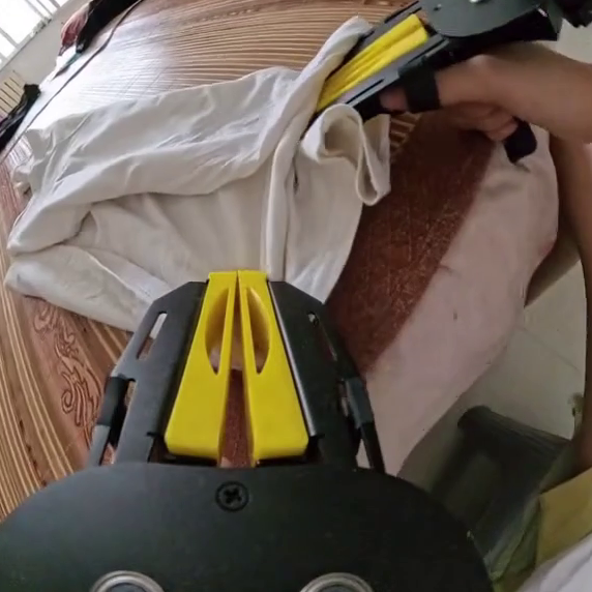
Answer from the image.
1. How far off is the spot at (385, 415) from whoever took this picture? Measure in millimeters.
180 mm.
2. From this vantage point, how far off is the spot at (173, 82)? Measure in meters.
0.370 m.
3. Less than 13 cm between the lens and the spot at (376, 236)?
No.
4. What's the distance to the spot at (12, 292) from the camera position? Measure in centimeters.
33.3 cm.
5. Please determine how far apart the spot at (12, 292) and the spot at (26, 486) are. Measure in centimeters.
31.4 cm.
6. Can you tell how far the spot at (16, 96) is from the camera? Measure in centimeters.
202.2 cm.
